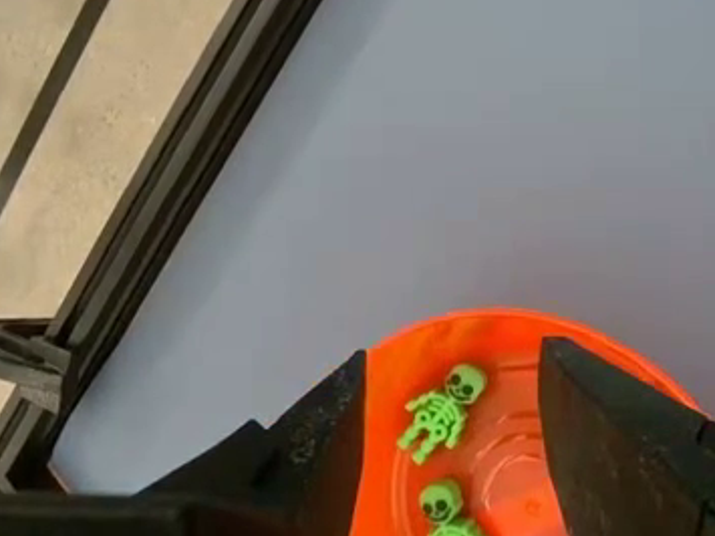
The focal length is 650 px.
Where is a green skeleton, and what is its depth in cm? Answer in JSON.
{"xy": [436, 408], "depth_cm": 19.6}
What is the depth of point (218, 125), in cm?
24.8
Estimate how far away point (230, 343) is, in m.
0.249
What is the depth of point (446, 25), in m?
0.217
